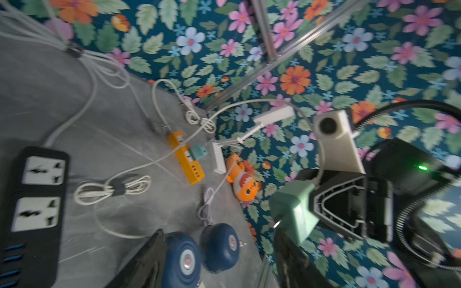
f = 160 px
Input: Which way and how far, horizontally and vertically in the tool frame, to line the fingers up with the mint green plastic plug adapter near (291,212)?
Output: Shift 5.9 cm to the right and 2.2 cm down.
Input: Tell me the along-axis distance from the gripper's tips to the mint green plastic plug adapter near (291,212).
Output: About 3.6 cm along the axis.
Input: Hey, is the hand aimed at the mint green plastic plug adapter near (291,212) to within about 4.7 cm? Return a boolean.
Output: False
